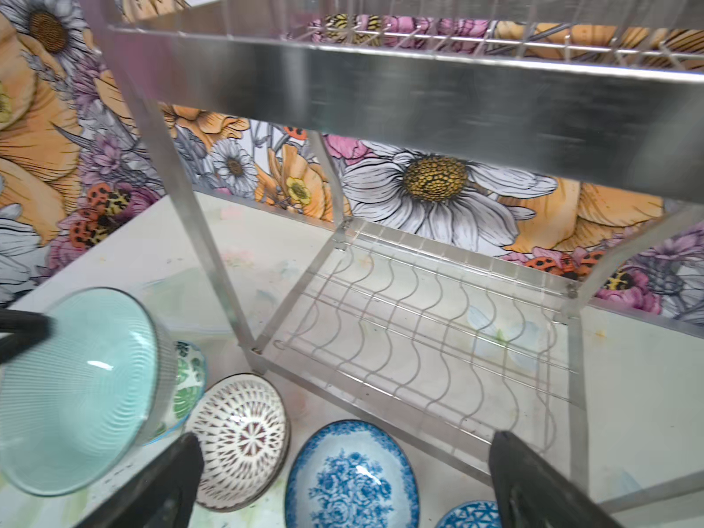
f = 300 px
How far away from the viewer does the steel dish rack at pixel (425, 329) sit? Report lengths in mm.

about 450 mm

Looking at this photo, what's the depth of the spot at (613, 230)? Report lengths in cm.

about 44.1 cm

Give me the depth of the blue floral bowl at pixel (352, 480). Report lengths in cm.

about 29.2 cm

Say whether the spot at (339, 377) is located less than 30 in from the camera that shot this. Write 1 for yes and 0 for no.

1

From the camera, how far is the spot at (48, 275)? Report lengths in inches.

about 22.4 in

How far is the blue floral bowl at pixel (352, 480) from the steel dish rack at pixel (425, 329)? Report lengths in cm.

about 22.4 cm

